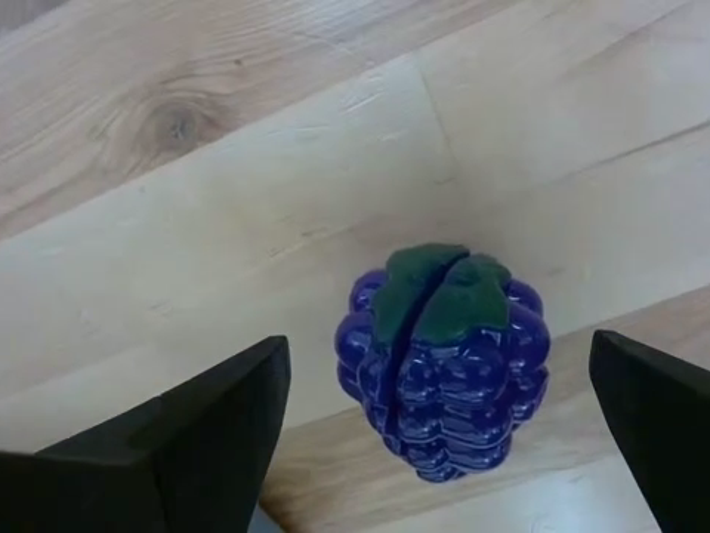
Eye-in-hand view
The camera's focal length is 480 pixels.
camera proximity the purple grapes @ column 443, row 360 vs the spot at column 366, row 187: The purple grapes @ column 443, row 360.
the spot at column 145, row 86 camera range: 13 cm.
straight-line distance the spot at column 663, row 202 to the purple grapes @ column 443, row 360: 8 cm.
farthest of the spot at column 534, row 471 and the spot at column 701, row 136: The spot at column 534, row 471.
